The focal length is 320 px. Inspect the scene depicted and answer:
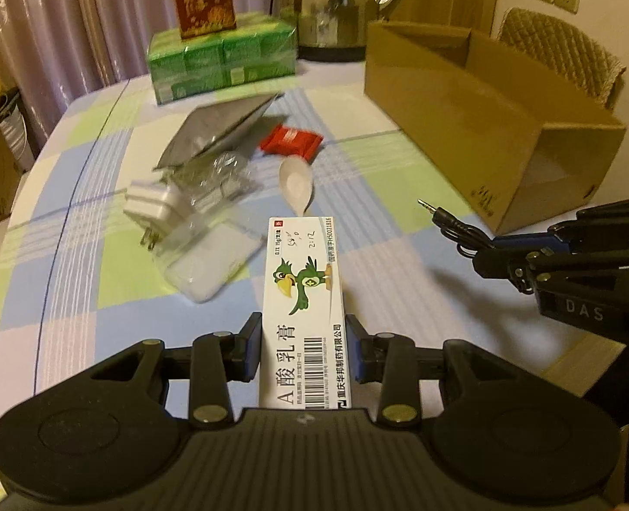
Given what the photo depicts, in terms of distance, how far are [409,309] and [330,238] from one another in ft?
0.353

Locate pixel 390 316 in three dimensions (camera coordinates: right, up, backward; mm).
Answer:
(57, -46, -237)

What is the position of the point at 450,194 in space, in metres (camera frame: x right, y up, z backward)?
(0.146, 0.064, -0.323)

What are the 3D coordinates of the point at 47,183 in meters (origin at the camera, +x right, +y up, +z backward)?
(-0.395, 0.102, -0.351)

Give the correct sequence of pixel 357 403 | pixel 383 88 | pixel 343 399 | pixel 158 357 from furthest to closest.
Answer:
pixel 383 88, pixel 357 403, pixel 343 399, pixel 158 357

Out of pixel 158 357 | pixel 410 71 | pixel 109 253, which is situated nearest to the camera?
pixel 158 357

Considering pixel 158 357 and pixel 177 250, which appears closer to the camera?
pixel 158 357

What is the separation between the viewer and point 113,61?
40.81 inches

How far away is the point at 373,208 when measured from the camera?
12.19 inches

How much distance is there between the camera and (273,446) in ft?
0.176

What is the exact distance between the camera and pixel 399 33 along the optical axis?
392 millimetres

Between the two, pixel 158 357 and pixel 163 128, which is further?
pixel 163 128

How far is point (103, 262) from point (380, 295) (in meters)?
0.259

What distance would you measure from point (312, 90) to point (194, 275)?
37.4cm

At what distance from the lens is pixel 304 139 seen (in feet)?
1.163

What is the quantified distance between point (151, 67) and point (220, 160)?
0.280 m

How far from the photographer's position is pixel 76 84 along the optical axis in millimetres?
1005

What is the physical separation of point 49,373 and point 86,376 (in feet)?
0.724

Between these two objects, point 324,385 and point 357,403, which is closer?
point 324,385

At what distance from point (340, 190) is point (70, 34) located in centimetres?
143.3

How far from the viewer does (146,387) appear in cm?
6.8

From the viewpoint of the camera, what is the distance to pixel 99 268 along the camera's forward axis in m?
0.263

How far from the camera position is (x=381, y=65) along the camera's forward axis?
38.8 centimetres
